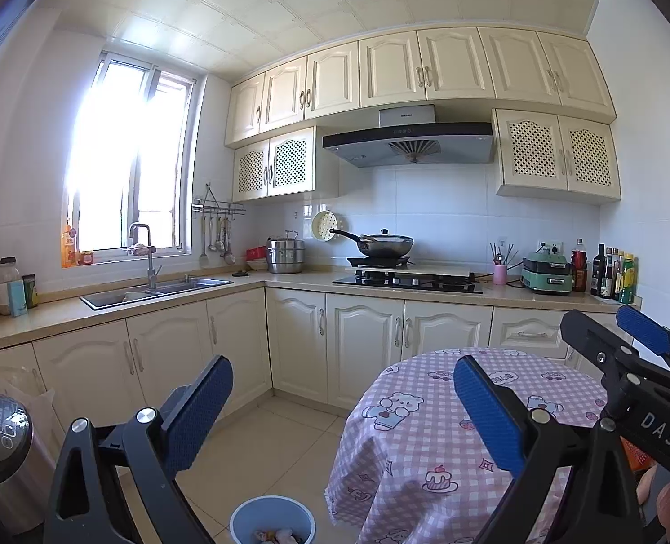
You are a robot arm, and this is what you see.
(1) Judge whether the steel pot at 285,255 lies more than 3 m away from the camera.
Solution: nope
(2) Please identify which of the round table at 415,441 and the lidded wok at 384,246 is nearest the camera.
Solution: round table
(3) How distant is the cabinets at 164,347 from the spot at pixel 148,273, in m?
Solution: 0.55
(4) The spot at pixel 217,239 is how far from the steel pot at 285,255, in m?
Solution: 0.55
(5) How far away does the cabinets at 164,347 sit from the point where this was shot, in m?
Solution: 0.99
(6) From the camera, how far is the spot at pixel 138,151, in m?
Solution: 1.33
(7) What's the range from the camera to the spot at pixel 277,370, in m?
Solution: 1.64
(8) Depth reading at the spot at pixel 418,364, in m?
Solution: 0.66
